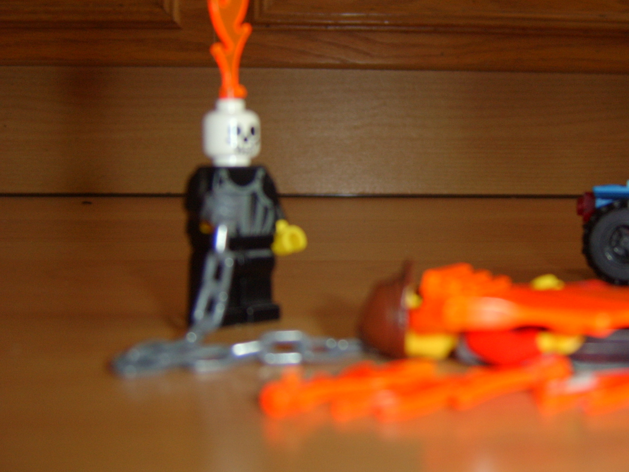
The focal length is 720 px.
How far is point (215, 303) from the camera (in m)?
0.099
